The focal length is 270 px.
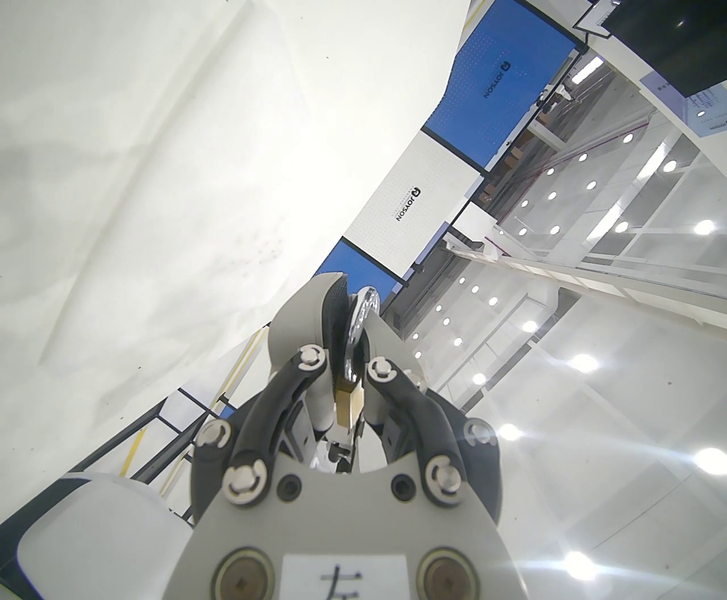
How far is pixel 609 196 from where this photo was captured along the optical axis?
22.121 ft

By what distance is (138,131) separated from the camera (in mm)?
95

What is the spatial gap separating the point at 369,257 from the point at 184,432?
2457 millimetres

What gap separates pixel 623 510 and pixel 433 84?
21.647 feet

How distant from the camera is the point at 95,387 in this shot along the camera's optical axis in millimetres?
182

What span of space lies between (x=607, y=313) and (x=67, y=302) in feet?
27.022

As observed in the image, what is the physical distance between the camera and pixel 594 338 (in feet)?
19.275

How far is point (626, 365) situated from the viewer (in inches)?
195.49

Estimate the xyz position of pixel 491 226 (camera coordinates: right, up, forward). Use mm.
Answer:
(5285, 2851, 10308)

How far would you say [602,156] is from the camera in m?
7.646

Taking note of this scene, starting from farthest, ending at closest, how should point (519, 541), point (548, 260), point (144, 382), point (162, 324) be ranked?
point (548, 260) → point (519, 541) → point (144, 382) → point (162, 324)

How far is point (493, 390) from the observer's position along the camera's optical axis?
8.127 meters

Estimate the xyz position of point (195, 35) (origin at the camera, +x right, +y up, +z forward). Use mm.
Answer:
(-55, 93, 87)

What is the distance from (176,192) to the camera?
0.430 ft

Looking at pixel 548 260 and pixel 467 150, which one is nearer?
pixel 467 150

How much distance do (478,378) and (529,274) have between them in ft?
12.638

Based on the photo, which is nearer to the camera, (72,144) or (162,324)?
(72,144)

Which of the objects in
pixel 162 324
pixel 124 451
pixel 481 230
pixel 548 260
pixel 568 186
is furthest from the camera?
pixel 481 230

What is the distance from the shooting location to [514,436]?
666.3 cm

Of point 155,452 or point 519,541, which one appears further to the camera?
point 519,541

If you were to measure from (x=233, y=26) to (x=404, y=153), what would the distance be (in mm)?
3224

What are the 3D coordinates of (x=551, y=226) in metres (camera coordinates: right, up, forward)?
(6.348, 2.376, 8.449)

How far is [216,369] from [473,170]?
12.047ft
